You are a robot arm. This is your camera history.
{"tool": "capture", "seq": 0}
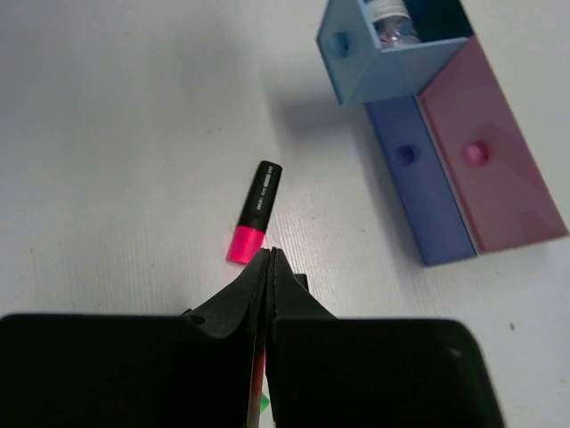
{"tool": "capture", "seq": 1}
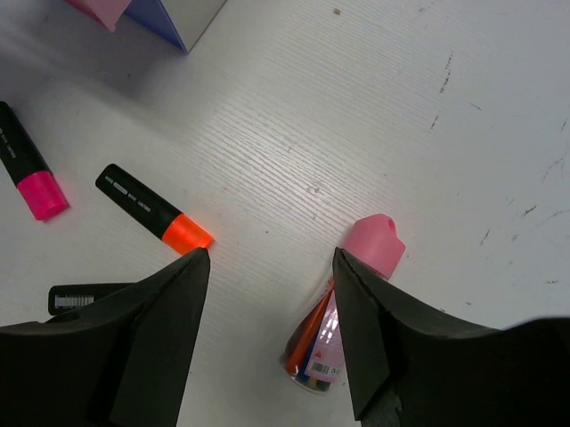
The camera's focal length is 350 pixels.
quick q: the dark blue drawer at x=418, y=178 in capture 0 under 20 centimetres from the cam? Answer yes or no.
no
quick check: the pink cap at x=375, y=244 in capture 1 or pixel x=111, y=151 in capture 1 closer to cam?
I'd say the pink cap at x=375, y=244 in capture 1.
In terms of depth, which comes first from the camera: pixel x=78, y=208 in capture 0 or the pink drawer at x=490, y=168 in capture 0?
The pink drawer at x=490, y=168 in capture 0, by the look of it.
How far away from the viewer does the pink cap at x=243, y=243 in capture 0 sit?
Roughly 31.7 centimetres.
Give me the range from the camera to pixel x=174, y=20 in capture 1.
Close to 25.9 centimetres.
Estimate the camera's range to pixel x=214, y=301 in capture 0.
Looks like 9.1 centimetres.
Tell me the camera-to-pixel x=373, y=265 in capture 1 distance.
Roughly 24.1 centimetres.
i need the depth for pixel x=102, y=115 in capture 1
Its depth is about 29.4 centimetres.
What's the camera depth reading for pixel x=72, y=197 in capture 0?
The camera is 31.5 centimetres from pixel x=72, y=197 in capture 0.
